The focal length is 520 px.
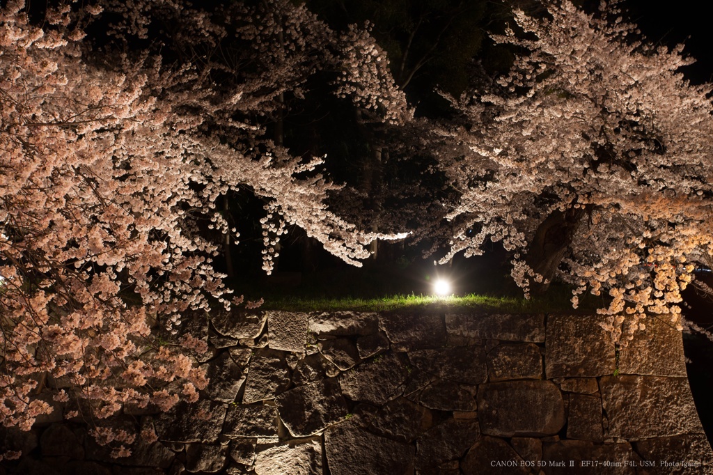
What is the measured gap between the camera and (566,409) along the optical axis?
495 centimetres

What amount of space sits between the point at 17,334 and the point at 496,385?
157 inches

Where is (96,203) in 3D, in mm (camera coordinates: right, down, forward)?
(-2253, -293, 4543)

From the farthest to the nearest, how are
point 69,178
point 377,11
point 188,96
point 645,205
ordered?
point 377,11 > point 188,96 > point 645,205 > point 69,178

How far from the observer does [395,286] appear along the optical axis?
7492mm

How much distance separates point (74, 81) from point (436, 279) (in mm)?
5819

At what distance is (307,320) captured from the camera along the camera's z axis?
17.8 ft

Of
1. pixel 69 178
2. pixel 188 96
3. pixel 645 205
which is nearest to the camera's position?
pixel 69 178

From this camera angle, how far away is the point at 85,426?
531 cm

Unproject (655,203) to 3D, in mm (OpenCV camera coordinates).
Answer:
(2586, -298, 4535)

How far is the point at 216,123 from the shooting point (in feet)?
20.5

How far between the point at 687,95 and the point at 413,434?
14.6ft

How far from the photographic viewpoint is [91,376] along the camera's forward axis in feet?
12.5

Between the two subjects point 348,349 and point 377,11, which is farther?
point 377,11

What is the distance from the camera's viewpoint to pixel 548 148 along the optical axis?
5367 millimetres

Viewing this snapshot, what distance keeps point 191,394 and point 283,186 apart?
2303 mm

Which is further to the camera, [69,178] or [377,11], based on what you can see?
[377,11]

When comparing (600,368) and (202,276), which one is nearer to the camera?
(600,368)

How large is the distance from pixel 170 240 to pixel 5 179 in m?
2.77

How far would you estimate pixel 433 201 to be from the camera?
8.00 m

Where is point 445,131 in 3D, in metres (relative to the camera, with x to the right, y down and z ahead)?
(1.16, -1.37, 6.79)

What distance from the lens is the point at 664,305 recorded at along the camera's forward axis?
4.93 metres

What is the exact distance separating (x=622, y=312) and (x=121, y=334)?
4473mm
